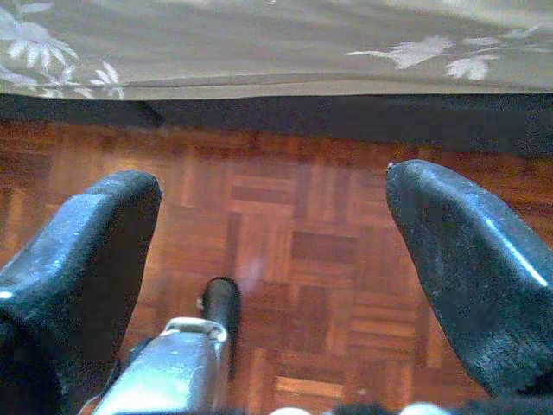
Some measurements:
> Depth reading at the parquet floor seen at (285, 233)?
0.673 metres
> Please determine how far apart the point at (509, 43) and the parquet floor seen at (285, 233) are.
0.447 metres
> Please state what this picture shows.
The picture shows a downward view of a brown parquet floor between two dark gripper fingers, with patterned fabric along the top edge and a metallic object with a black tip near the bottom.
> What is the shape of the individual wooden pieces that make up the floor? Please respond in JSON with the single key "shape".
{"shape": "rectangular"}
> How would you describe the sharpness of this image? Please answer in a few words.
Somewhat soft and grainy.
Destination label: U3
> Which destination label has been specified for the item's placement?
The specified destination label is U3.
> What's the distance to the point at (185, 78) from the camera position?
0.439 metres
